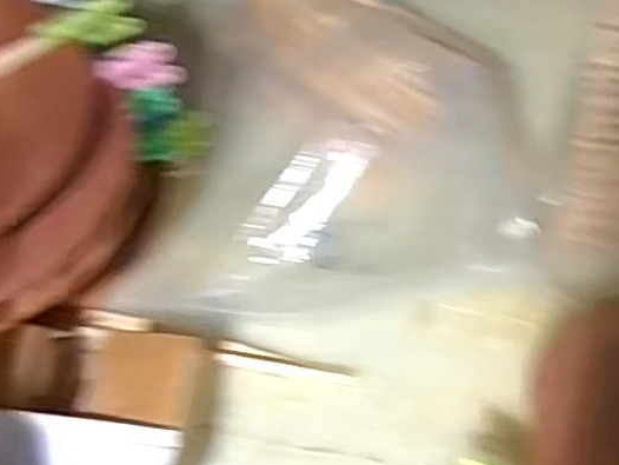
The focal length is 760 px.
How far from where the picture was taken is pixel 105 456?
0.468m

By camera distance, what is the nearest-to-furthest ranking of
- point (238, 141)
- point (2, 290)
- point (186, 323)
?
point (2, 290), point (186, 323), point (238, 141)

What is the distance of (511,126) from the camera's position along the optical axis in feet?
2.153

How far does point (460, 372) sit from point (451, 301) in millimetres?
58

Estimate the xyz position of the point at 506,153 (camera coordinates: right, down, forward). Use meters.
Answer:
(0.172, -0.068, 0.649)

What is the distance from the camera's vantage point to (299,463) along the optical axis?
52.1cm

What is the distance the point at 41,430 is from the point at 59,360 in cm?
7.6

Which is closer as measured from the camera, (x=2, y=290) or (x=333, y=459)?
(x=2, y=290)

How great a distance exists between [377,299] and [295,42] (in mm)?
240

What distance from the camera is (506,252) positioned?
58.3cm

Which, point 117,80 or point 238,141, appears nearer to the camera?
point 117,80

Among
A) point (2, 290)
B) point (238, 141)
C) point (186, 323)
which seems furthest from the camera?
point (238, 141)

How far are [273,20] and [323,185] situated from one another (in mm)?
210

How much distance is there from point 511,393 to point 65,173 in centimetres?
33.1

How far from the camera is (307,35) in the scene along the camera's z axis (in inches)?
26.66

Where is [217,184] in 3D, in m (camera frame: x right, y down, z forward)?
(-0.072, -0.038, 0.635)

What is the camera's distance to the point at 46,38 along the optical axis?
0.504m

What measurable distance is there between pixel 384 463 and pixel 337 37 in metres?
0.364

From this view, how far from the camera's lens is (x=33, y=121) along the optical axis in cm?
48.0

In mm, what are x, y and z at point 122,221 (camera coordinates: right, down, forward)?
(-119, -5, 515)

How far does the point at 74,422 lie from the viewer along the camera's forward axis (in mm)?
479

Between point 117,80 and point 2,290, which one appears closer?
point 2,290

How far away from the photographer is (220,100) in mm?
659
